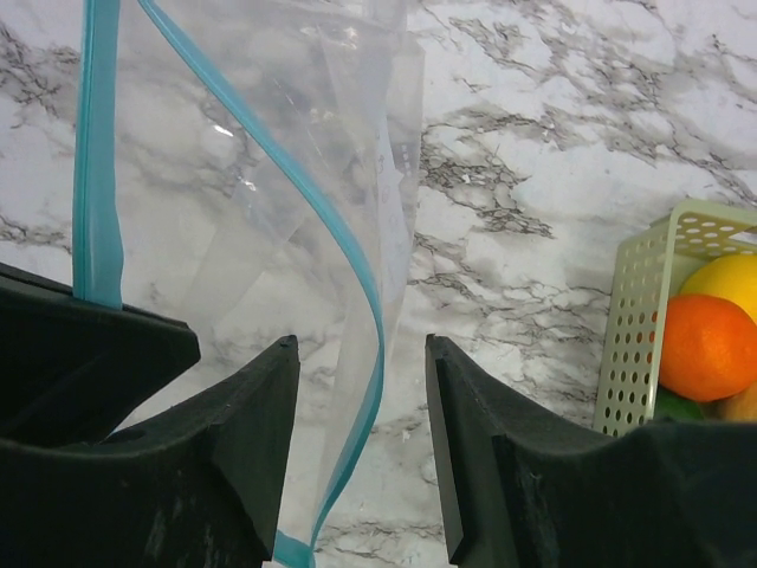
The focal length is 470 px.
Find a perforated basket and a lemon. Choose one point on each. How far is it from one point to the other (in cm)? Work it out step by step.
Perforated basket: pixel (703, 231), depth ≈ 35.3 cm
Lemon: pixel (729, 277), depth ≈ 35.8 cm
Difference across the image ≈ 4.3 cm
Depth difference = 35.8 - 35.3 = 0.5 cm
Distance = sqrt(difference across the image^2 + depth difference^2) = sqrt(4.3^2 + 0.5^2) = 4.3 cm
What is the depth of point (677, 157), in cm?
42.4
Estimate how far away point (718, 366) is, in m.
0.30
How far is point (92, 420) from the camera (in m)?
0.14
